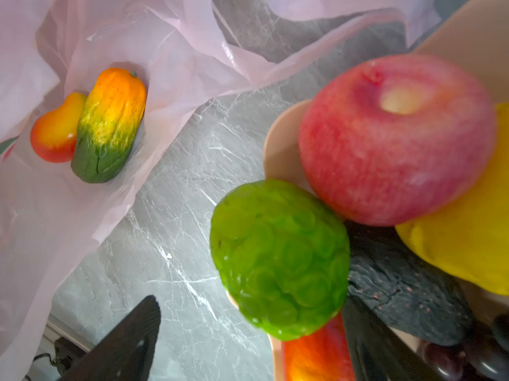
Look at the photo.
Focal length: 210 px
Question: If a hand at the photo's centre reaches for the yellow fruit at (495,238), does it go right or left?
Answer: Right.

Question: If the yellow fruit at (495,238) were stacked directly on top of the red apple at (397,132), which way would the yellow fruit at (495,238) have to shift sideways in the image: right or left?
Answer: Left.

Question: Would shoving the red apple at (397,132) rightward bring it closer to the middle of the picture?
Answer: No.

